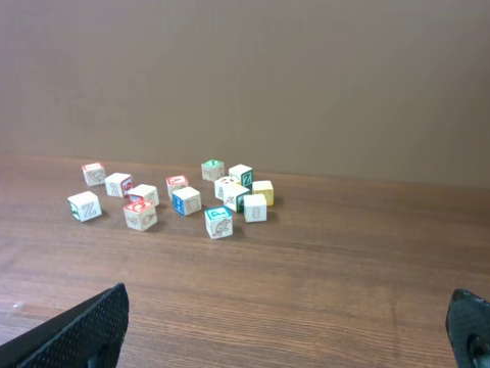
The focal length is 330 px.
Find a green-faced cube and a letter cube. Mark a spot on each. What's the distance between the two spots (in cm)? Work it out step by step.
Green-faced cube: pixel (240, 172), depth ≈ 55.4 cm
Letter cube: pixel (216, 215), depth ≈ 43.4 cm
Offset in the image plane ≈ 6.1 cm
Depth offset = 55.4 - 43.4 = 12.0 cm
Straight-line distance = √(offset in the image plane² + depth offset²) = √(6.1² + 12.0²) = 13.5 cm
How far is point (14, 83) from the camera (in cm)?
63.5
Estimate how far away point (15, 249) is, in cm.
40.1
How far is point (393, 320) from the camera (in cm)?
32.2
